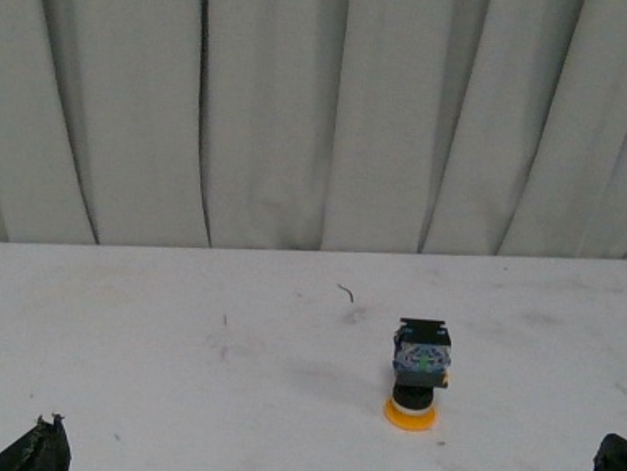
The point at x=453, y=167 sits 26.0 inches from the camera.
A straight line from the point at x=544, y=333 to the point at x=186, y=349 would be 12.7 inches long.
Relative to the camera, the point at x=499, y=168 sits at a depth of 26.3 inches.
